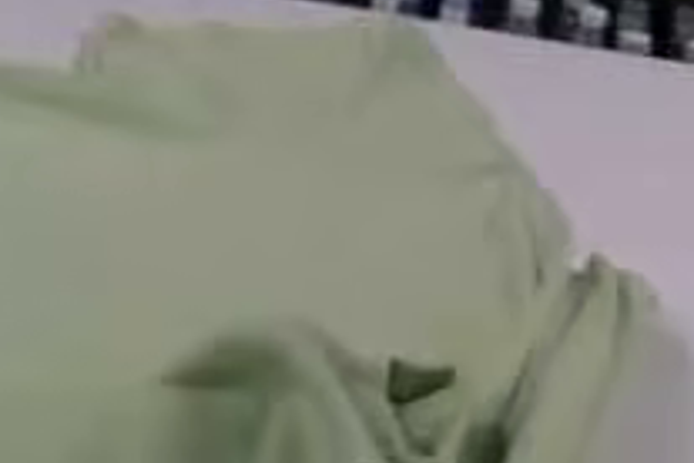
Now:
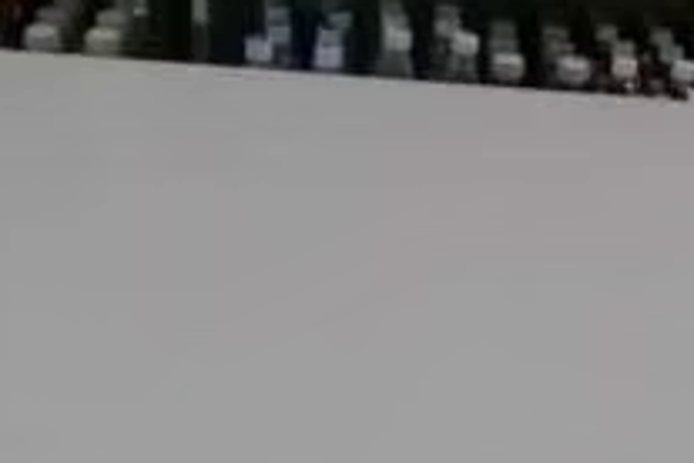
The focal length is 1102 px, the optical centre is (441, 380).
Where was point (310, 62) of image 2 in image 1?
[435, 18]
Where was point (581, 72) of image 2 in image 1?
out of view
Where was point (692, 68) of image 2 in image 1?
out of view
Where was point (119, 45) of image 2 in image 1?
out of view
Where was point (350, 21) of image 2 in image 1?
out of view
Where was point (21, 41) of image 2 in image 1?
out of view
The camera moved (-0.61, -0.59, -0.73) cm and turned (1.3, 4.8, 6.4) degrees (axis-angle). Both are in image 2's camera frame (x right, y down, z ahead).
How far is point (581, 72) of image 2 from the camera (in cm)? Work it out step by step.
Match in image 1: out of view, so can't triangulate
Depth by eye ≈ 133.5 cm
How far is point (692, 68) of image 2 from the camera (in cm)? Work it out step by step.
Match in image 1: out of view, so can't triangulate
Depth by eye ≈ 134.8 cm
